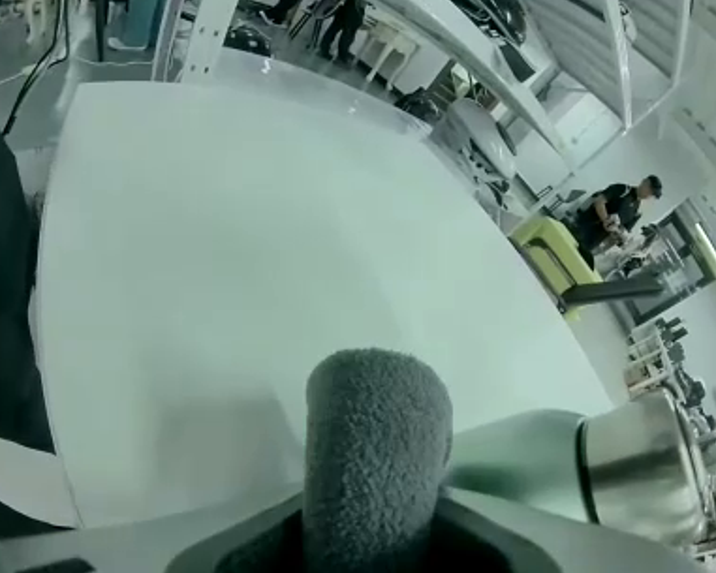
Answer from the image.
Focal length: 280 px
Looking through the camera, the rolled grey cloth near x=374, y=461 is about 0.061 meters away.
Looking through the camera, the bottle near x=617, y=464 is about 0.054 meters away.
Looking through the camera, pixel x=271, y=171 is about 0.264 meters away.
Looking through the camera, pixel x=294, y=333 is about 0.170 meters away.
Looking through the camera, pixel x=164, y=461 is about 0.094 meters away.
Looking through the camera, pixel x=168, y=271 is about 0.152 meters away.
